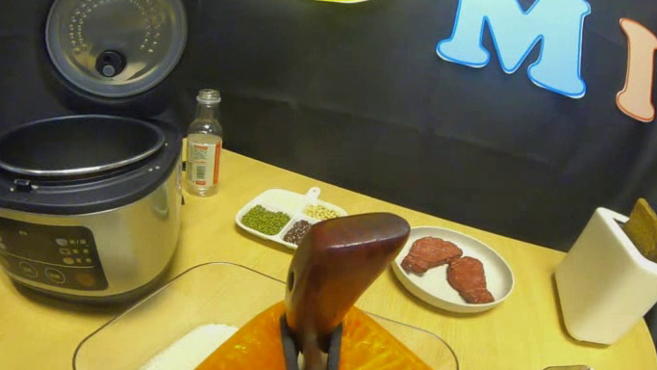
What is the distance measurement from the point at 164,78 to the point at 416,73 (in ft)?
1.59

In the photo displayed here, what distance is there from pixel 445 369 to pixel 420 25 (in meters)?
0.66

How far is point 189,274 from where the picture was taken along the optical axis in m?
0.33

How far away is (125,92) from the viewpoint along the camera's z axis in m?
0.28

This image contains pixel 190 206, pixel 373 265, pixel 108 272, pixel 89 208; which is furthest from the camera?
pixel 190 206

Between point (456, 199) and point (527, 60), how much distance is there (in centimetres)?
39.3

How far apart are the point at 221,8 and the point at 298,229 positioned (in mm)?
615

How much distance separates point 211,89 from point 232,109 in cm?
8.5

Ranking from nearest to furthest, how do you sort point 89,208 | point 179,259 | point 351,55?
1. point 89,208
2. point 179,259
3. point 351,55

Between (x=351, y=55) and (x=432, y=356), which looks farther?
(x=351, y=55)

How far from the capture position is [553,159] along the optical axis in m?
0.56

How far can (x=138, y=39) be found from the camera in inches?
10.10

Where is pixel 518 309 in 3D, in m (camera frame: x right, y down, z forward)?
(0.279, 0.209, 0.352)

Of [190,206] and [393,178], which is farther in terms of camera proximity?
[393,178]

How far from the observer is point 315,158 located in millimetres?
717

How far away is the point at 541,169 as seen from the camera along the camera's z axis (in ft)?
1.89

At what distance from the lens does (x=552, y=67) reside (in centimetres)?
48.6

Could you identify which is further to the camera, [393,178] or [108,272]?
[393,178]

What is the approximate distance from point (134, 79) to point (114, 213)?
201mm

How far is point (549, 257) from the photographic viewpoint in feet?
1.64

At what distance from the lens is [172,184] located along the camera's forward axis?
0.866ft

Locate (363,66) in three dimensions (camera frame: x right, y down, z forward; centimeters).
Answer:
(7.5, -28.1, 60.1)

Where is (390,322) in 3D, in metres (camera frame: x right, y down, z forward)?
(0.071, 0.177, 0.315)
